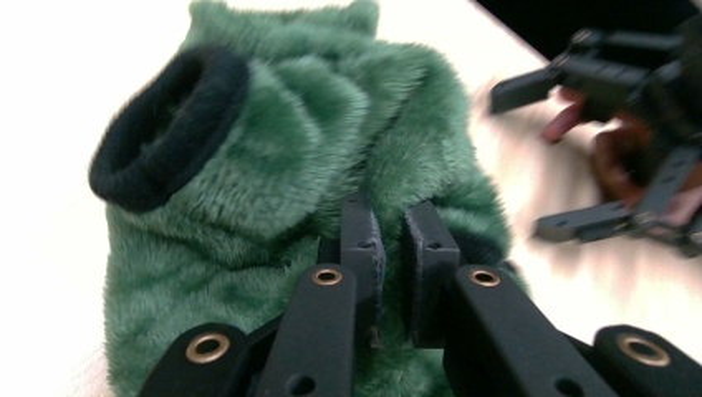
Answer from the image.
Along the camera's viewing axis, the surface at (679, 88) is 18 cm out.
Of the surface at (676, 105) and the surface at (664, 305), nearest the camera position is the surface at (676, 105).
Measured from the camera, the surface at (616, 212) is 18 cm away.
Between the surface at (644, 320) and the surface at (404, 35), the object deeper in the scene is the surface at (404, 35).
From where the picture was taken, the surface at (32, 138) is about 13 cm away.
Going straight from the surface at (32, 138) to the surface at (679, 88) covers 28 cm.
